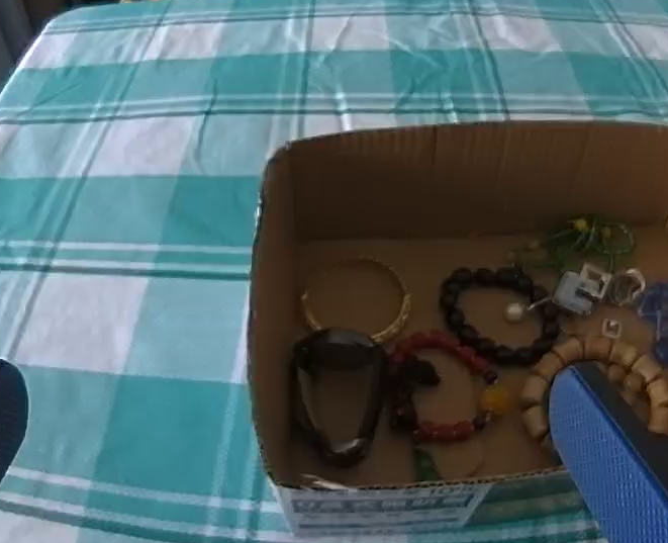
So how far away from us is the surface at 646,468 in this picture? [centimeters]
7.9
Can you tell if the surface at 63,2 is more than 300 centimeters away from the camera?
No
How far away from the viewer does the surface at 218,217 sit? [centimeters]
43.1
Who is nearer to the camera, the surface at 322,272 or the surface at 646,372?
surface at 646,372
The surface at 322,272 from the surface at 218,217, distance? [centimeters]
9.3
